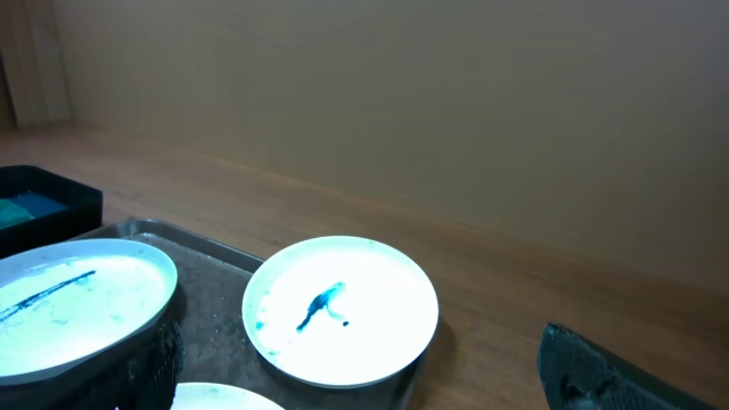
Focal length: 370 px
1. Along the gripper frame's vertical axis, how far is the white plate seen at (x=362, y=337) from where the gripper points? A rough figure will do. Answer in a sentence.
The up/down offset of the white plate seen at (x=362, y=337) from the tool axis, in the tool frame, is 182 millimeters down.
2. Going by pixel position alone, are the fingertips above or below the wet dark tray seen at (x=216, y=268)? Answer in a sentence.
In the image, the fingertips are below the wet dark tray seen at (x=216, y=268).
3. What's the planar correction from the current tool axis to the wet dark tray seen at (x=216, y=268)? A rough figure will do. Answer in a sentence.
The gripper should go 167 millimeters left and 171 millimeters down.
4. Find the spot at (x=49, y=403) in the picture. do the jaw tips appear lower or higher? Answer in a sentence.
The jaw tips are higher in the picture.
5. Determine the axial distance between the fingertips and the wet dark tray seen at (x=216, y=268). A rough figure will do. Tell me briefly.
Something like 280 millimeters.
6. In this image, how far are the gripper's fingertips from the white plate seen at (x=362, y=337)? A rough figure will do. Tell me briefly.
Estimated at 260 millimeters.
